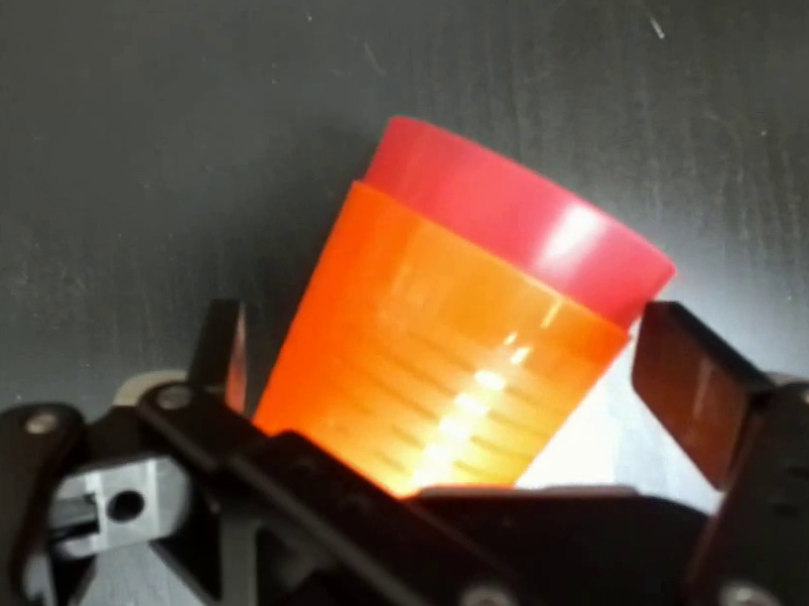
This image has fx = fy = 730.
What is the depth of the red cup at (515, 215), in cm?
15.1
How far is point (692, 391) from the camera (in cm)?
13.7
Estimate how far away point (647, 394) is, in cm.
15.5
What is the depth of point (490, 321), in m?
0.139
